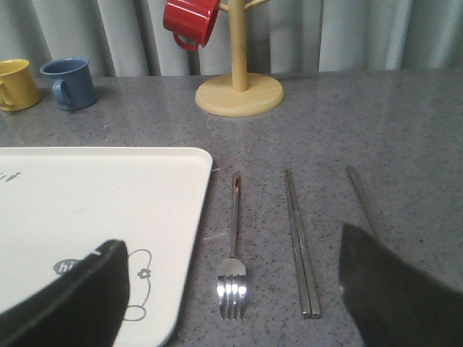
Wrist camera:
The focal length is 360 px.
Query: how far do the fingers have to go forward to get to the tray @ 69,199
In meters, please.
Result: 0.266 meters
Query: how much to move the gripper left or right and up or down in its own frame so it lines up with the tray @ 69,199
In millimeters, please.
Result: left by 185 millimeters and down by 107 millimeters
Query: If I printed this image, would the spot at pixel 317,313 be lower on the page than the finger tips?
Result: yes
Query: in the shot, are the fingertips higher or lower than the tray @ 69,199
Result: lower
